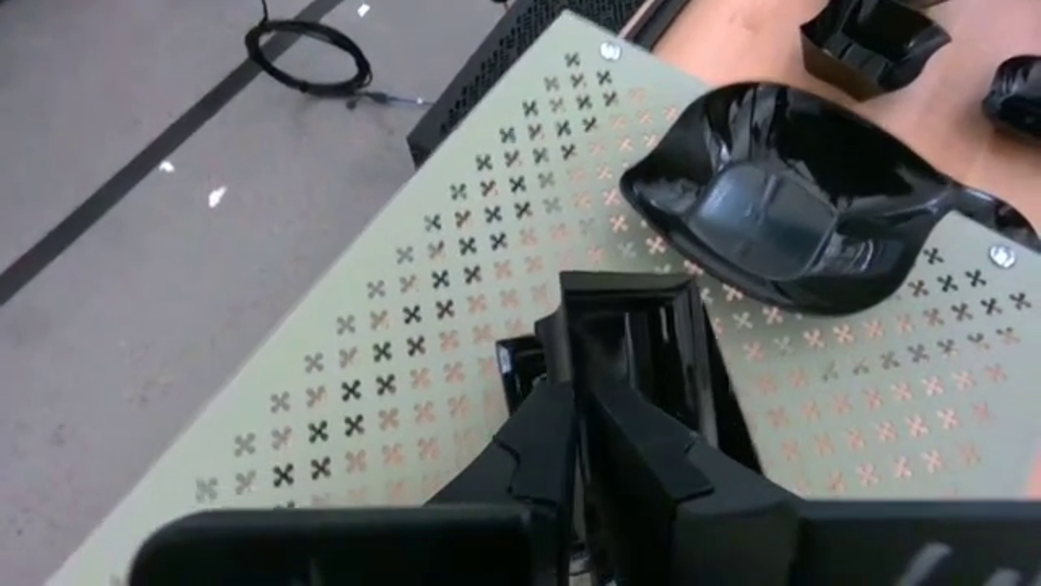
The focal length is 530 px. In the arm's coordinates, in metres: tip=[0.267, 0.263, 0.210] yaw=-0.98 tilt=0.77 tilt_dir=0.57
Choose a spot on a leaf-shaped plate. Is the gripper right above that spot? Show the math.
Leaf-shaped plate: at (797, 196)
Where the gripper would land: (554, 440)
Gap right in the picture ≈ 0.082 m
Gap up in the picture ≈ 0.075 m
Picture right, in the arm's axes = (cos(yaw), sin(yaw)) = (cos(-0.98), sin(-0.98)) = (0.557, -0.830)
Picture up, in the arm's axes = (-sin(yaw), cos(yaw)) = (0.830, 0.557)
Move = gap right × picture right + gap up × picture up = 0.082 × (0.557, -0.830) + 0.075 × (0.830, 0.557) = (0.108, -0.026) m
Target = tip + move = (0.267, 0.263) + (0.108, -0.026) = (0.375, 0.237) m
Length of the move = √(0.108² + (-0.026)²) = 0.111 m
Lined up (within 0.02 m)? 0.111 ≥ 0.02, so no
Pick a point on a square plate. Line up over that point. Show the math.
Square plate: at (627, 349)
Where the gripper would land: (554, 440)
Gap right in the picture ≈ 0.014 m
Gap up in the picture ≈ 0.011 m
Picture right, in the arm's axes = (cos(yaw), sin(yaw)) = (cos(-0.98), sin(-0.98)) = (0.557, -0.830)
Picture up, in the arm's axes = (-sin(yaw), cos(yaw)) = (0.830, 0.557)
Move = gap right × picture right + gap up × picture up = 0.014 × (0.557, -0.830) + 0.011 × (0.830, 0.557) = (0.017, -0.005) m
Target = tip + move = (0.267, 0.263) + (0.017, -0.005) = (0.284, 0.258) m
Length of the move = √(0.017² + (-0.005)²) = 0.018 m
Lined up to begin with (within 0.02 m)? 0.018 < 0.02, so yes
